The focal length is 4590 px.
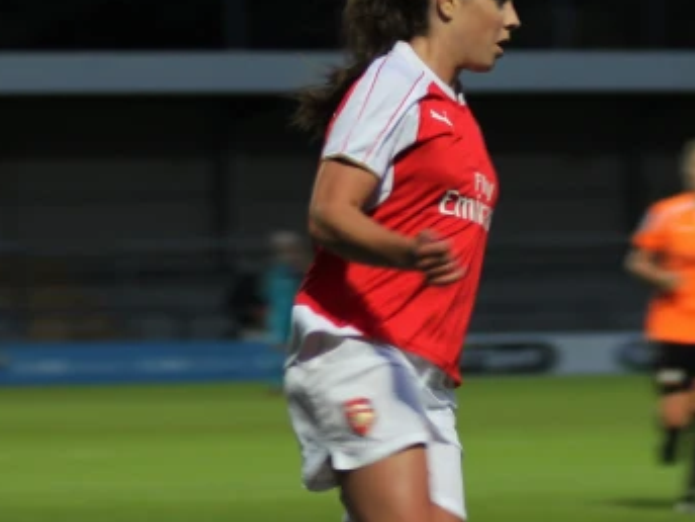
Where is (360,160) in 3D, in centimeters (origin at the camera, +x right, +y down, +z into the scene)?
(3, -21, 941)

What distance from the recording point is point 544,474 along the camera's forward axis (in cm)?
2956

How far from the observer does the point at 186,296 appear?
78032 mm

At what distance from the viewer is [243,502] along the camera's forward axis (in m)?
25.9

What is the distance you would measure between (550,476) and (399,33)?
763 inches

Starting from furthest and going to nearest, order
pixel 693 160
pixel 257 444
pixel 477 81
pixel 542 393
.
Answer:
pixel 477 81 → pixel 542 393 → pixel 257 444 → pixel 693 160

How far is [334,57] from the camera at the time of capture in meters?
77.9

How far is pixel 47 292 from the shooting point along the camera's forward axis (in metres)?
75.5

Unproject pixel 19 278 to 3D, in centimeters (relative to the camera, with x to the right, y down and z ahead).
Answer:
(-550, 29, 7704)

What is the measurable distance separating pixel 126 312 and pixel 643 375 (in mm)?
14436

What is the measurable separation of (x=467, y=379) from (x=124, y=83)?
55.9 feet

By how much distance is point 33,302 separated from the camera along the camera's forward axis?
75.2 meters

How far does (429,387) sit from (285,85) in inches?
2720

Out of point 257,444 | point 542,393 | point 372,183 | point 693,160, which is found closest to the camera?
point 372,183

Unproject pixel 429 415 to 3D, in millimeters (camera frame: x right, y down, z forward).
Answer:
(174, 328, 9730)

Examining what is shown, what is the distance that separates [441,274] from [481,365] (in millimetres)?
54836

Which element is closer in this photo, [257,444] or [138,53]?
[257,444]

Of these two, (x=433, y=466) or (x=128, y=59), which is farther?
(x=128, y=59)

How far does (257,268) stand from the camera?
7926 centimetres

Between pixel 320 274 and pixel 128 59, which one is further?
pixel 128 59

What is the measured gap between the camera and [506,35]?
10.1 meters

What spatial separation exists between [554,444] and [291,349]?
25829mm

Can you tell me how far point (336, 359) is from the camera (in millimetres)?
9580
